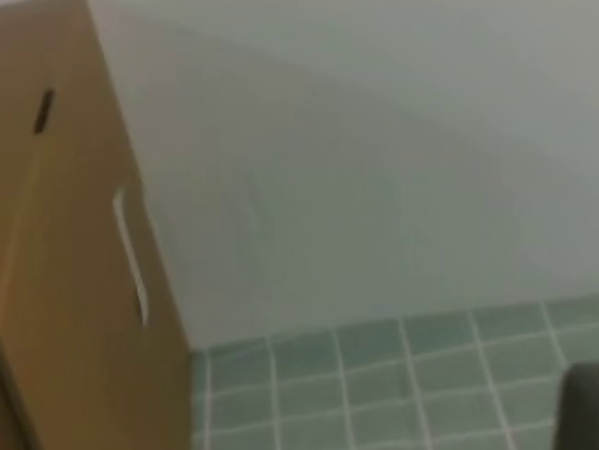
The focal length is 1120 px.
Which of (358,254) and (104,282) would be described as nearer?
(104,282)

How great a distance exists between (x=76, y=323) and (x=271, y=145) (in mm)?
251

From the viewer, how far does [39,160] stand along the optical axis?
483 millimetres

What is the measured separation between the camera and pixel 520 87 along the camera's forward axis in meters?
0.696

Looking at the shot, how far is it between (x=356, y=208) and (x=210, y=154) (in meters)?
0.103

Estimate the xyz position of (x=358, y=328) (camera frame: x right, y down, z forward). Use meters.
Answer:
(0.041, 0.072, 0.781)

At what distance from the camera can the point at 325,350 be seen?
30.23 inches

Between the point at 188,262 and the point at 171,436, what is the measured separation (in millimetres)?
147

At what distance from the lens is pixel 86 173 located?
563 millimetres

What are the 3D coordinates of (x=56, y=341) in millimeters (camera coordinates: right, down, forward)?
(-100, 48, 454)

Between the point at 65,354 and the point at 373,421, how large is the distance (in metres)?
0.284

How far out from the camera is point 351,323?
2.583ft

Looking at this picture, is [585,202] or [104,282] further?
[585,202]

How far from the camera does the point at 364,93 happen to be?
0.693m

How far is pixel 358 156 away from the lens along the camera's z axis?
71.6 cm

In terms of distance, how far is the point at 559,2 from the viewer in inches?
26.25

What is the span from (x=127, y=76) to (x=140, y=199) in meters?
0.076

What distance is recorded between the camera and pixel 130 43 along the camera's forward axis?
2.200 feet

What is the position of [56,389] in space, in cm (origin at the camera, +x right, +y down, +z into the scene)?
(-9.8, 6.7, 44.5)

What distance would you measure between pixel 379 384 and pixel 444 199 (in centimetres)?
12.7
